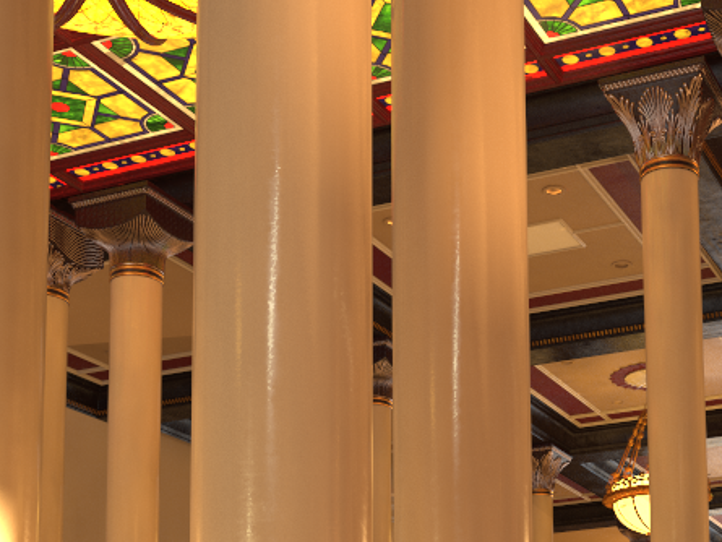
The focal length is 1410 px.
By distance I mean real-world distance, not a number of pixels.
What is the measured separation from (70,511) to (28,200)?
12.3m

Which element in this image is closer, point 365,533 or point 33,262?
point 365,533

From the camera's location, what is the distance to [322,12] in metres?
3.04

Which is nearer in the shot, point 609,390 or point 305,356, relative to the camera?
point 305,356

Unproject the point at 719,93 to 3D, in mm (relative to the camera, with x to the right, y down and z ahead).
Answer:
(2174, -1100, 9061)

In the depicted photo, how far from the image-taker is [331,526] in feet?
8.77

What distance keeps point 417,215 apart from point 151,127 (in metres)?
7.00

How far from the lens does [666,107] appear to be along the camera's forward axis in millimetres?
8890

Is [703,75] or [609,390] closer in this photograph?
[703,75]

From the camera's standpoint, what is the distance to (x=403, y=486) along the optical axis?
350cm

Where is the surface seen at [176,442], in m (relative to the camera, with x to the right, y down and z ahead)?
(-2.17, 1.98, 17.06)

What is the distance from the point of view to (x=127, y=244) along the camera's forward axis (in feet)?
35.0

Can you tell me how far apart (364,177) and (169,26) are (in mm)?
5641

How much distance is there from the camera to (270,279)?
2821 millimetres

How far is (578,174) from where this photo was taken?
1095 cm

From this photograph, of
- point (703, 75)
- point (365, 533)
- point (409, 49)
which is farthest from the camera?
point (703, 75)

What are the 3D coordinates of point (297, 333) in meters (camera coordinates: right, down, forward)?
(-0.12, 0.12, 2.79)

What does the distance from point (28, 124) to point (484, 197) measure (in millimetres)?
1055

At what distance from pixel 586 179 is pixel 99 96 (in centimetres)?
345

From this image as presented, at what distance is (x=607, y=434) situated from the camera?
17.0 metres

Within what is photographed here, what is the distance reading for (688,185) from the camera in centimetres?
879

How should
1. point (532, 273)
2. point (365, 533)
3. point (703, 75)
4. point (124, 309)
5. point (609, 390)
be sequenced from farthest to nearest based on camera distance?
point (609, 390) > point (532, 273) > point (124, 309) > point (703, 75) > point (365, 533)

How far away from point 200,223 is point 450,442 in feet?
2.82
